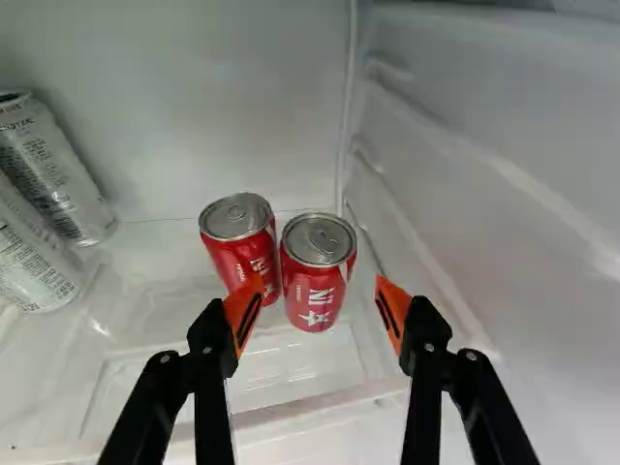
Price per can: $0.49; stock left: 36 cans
How far is the surface at column 191, row 90 located from the point at pixel column 281, row 376 in centimetres? Format: JSON
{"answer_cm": 37.9}
Camera distance of the surface at column 198, row 138 in centimetres? Format: JSON
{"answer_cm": 27.3}
The surface at column 191, row 90 or the point at pixel column 281, row 376, which one's closer? Format: JSON
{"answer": "surface at column 191, row 90"}
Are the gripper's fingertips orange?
Yes, the gripper has orange tips on its black fingers.
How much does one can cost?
$0.49 per can
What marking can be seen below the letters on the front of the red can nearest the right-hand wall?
There is a white star below the letters.
Give me the depth of the surface at column 134, row 279. Use centimetres. Format: JSON
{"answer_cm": 36.5}
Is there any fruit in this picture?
No, there isn't any.
